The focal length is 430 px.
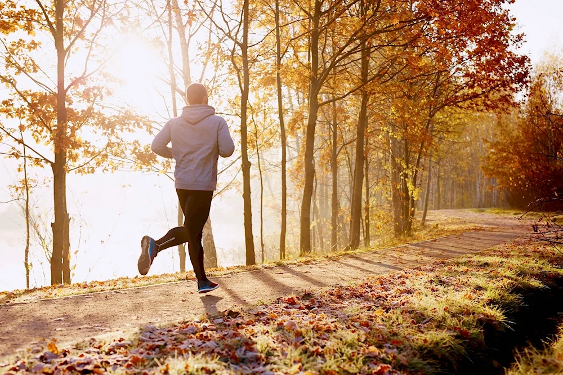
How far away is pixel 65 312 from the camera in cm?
429

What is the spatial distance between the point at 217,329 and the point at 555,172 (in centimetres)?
2011

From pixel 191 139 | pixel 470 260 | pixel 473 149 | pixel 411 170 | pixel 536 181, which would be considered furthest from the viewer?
pixel 473 149

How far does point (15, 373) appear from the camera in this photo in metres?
2.58

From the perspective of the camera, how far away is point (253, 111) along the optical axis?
46.3 ft

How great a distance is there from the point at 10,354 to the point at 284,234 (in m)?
9.11

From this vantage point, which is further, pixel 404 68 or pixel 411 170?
pixel 411 170

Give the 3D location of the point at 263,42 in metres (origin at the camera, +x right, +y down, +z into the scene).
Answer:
(-0.57, -4.55, 13.45)

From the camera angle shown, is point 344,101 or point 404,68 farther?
point 344,101

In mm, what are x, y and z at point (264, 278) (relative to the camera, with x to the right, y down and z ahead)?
(-265, 1402, 6609)

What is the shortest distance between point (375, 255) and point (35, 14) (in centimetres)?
885

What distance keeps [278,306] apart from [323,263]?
4.06m

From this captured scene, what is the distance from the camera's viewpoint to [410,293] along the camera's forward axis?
17.8ft

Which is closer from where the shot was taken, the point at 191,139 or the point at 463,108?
the point at 191,139

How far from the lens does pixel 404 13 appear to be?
10.5 m

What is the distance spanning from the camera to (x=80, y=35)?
408 inches

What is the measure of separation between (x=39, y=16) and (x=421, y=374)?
9.65 metres

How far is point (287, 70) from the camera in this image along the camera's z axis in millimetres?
10969

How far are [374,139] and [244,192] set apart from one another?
13.0 metres

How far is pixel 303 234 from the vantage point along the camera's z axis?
11578mm

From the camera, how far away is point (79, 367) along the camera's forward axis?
107 inches

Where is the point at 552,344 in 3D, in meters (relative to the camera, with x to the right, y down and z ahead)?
(2.74, 1.58, 4.33)

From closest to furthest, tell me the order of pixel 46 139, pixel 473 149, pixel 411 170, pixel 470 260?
pixel 470 260
pixel 46 139
pixel 411 170
pixel 473 149
